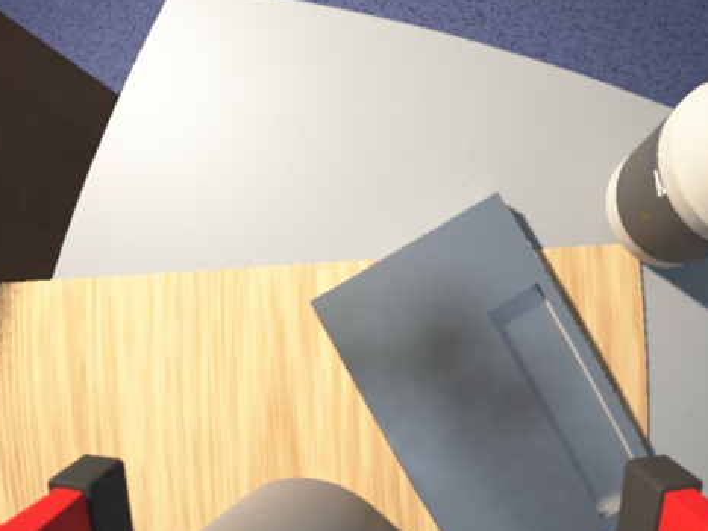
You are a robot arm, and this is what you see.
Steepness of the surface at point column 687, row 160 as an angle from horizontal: 57 deg
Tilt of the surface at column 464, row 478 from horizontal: 0 deg
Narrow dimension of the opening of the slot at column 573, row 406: 1.0 inches
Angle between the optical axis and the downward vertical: 12 deg
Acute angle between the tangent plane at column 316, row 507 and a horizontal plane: 90 deg
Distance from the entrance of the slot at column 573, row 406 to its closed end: 0.3 inches
